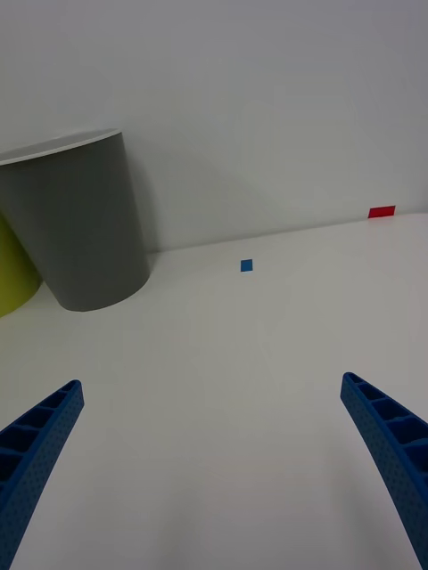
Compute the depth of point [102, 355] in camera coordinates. I'd say 42.8 centimetres.
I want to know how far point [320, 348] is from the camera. It's roughly 37.2 centimetres from the lens.
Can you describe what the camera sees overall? The view shows a plain white surface in front of a pale wall, with two blue gripper fingers reaching in from the lower corners. A gray, tapered container stands at the left, with part of a yellow-green object beside it at the edge. A small blue square lies on the surface, and a small red patch is at the far right near the wall.
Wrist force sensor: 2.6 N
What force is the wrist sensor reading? 2.6 N
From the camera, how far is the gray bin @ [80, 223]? Estimated at 45.1 centimetres.
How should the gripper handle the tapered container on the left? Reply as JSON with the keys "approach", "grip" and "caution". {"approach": "from above, over the rim", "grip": "pinch the wall at the rim gently", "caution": "avoid knocking the neighbouring object or the wall behind"}
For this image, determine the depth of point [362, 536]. 22.1 centimetres from the camera.
